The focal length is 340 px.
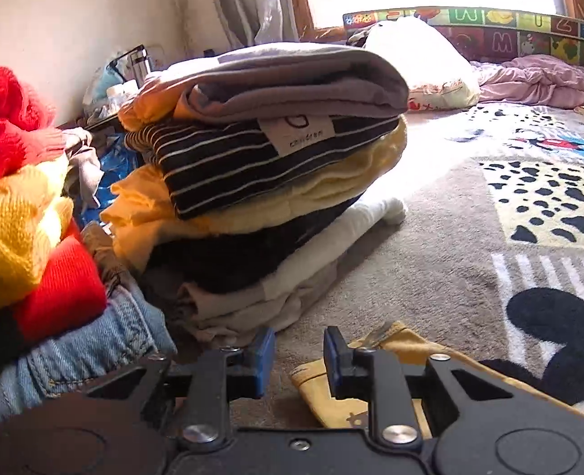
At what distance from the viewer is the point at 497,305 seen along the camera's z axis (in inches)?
8.40

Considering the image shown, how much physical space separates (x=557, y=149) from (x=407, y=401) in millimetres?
657

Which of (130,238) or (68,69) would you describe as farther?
(68,69)

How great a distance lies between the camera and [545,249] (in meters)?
0.253

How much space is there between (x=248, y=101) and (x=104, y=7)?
177.1 centimetres

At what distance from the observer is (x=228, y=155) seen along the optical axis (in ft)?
0.676

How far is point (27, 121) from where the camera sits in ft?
0.550

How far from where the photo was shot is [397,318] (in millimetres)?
230

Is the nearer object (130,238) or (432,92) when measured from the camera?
(130,238)

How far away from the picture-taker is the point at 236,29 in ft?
5.097

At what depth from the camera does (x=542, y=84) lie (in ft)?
2.940

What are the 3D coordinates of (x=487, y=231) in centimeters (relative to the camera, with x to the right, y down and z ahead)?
(19.8, -0.9, 30.0)

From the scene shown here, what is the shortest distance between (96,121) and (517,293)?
142.1cm

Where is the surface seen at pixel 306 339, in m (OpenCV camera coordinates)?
(0.010, 0.071, 0.228)

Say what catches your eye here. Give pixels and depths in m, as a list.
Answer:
- pillow [426,56]: 0.903 m

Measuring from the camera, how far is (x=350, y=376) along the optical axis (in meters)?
0.096

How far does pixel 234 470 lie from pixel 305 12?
1906mm

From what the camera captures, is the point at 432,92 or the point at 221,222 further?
the point at 432,92
